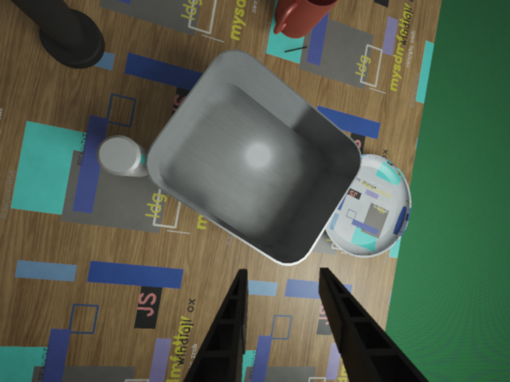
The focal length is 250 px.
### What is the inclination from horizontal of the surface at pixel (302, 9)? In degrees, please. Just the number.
87

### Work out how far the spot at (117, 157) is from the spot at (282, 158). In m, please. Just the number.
0.31

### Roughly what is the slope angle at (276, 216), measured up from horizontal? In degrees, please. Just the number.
0

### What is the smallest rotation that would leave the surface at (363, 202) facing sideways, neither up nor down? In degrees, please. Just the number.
90

